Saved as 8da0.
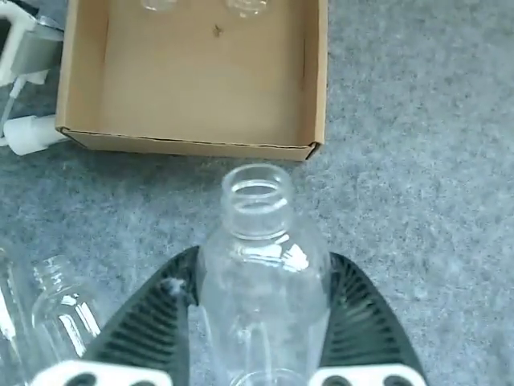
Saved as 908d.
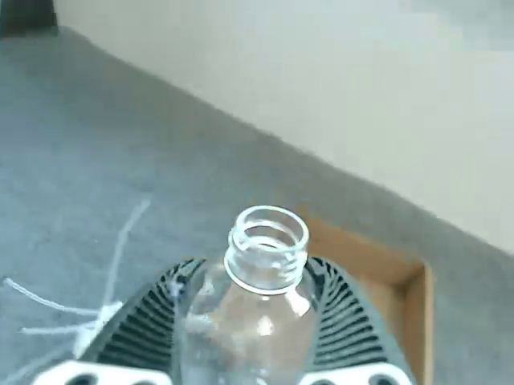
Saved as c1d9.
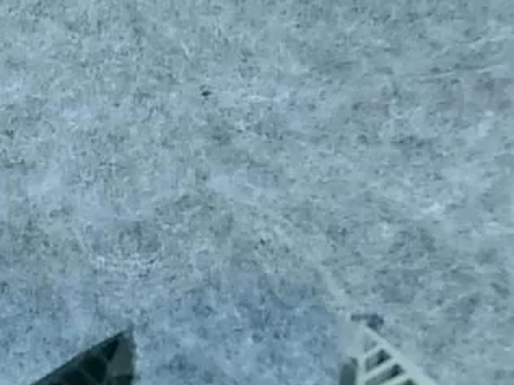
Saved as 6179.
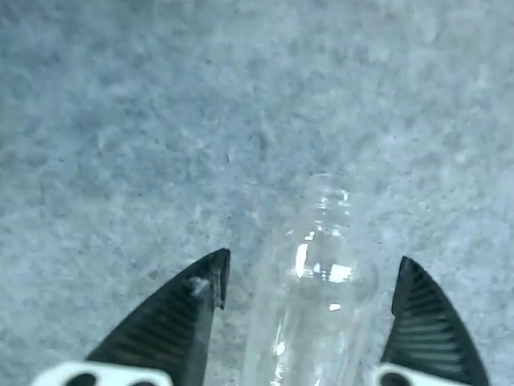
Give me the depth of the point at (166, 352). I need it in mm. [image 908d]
~86 millimeters.
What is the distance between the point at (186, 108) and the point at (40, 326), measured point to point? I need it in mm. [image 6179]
~114 millimeters.
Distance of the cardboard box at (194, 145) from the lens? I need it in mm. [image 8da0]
~215 millimeters.
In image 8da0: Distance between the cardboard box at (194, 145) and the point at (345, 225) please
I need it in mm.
~113 millimeters.
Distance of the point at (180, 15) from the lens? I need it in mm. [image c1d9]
~153 millimeters.
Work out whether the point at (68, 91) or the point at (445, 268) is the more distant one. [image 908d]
The point at (68, 91).
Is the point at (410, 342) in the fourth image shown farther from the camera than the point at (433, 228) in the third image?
Nope.
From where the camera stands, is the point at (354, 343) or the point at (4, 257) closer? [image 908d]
The point at (354, 343).
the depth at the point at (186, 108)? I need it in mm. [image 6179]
~125 millimeters.
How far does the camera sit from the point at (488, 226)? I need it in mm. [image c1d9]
~141 millimeters.
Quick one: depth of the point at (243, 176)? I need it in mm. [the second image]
~445 millimeters.
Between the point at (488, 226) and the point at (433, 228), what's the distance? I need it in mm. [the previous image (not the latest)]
~10 millimeters.
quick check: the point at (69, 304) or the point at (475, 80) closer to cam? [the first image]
The point at (69, 304).
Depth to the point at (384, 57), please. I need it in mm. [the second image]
~399 millimeters.
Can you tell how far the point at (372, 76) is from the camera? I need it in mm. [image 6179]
~122 millimeters.
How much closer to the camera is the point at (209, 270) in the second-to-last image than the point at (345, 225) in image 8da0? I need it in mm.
105 millimeters.
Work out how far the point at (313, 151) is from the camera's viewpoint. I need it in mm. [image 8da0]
~224 millimeters.
